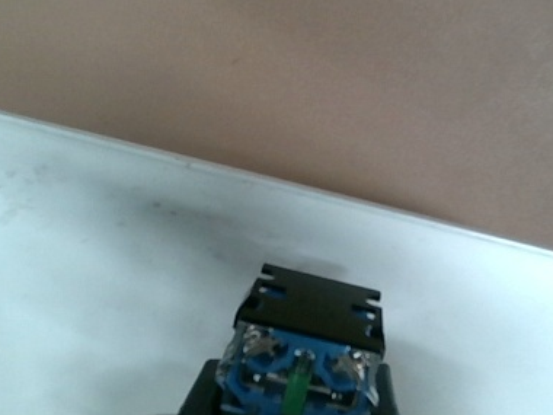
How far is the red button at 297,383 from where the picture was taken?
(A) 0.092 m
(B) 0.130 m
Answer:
(B) 0.130 m
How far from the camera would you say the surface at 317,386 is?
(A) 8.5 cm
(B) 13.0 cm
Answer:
(B) 13.0 cm
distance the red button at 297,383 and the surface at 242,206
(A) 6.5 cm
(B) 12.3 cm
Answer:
(A) 6.5 cm
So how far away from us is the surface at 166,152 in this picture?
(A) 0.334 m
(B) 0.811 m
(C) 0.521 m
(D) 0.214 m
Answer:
(A) 0.334 m
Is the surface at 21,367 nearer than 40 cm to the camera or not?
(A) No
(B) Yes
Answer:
(B) Yes
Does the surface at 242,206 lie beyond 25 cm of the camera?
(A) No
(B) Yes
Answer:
(A) No
